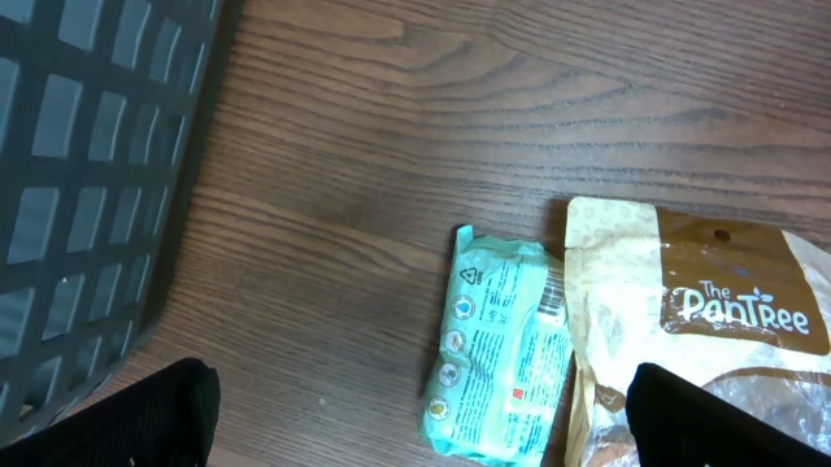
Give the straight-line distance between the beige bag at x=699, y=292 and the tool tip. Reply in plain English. Straight-line range from the fingertips to the beige bag: 16.9 cm.
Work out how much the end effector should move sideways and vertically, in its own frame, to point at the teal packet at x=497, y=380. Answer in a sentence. The alignment correction needed for the teal packet at x=497, y=380 in the end effector's frame is 4.4 cm right and 9.8 cm down.
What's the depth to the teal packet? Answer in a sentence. Seen from the camera, the teal packet lies at a depth of 22.6 cm.
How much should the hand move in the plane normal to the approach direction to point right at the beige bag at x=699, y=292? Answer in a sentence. The in-plane displacement from the gripper axis to the beige bag at x=699, y=292 amounts to 13.4 cm right and 3.9 cm down.
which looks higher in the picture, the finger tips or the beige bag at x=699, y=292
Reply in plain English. The beige bag at x=699, y=292 is higher in the picture.
